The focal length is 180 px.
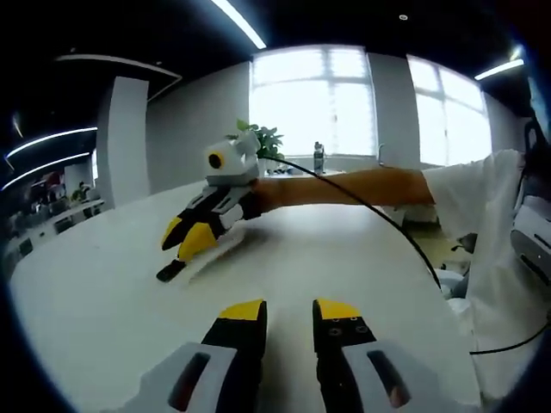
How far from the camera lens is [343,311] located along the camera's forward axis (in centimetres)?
8.5

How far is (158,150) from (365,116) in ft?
12.021

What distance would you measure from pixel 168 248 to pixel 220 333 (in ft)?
0.545

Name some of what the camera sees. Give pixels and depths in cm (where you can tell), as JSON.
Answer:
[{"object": "black cable", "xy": [404, 232]}, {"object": "bottle", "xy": [318, 157], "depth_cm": 127.3}, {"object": "white sleeve", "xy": [482, 198]}, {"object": "plant", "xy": [263, 138]}]

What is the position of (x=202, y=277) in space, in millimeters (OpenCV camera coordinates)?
(-94, 71, 189)

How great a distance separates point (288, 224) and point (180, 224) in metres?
0.195

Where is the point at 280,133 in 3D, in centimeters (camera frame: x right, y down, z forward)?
(-4.4, -115.2, 237.2)

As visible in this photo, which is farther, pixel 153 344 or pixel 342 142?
pixel 342 142

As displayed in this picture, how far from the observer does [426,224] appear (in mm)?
2000

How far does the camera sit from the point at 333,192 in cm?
29.2

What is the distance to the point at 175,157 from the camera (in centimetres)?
277.5

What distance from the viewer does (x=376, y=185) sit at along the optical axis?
0.904 feet

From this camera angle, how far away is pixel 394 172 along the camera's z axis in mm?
272

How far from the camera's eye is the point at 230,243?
0.276m

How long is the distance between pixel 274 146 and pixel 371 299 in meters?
1.001

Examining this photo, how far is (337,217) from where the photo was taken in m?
0.370

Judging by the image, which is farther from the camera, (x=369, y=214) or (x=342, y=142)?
(x=342, y=142)

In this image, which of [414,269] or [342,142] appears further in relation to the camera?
[342,142]
